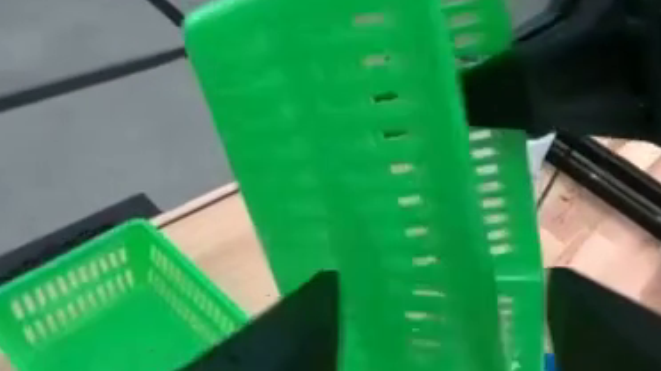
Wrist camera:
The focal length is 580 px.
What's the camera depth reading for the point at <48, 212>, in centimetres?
Approx. 162.1 cm

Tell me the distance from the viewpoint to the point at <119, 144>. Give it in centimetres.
Approx. 186.6 cm

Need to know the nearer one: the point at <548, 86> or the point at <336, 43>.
The point at <336, 43>

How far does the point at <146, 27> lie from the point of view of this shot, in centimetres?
Approx. 240.5 cm

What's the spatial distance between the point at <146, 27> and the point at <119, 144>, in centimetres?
Approx. 74.5 cm

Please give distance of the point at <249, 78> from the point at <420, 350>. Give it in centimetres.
Approx. 7.7 cm

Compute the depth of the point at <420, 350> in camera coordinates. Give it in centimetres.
Approx. 13.8 cm

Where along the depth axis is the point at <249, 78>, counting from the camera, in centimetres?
Approx. 13.8 cm

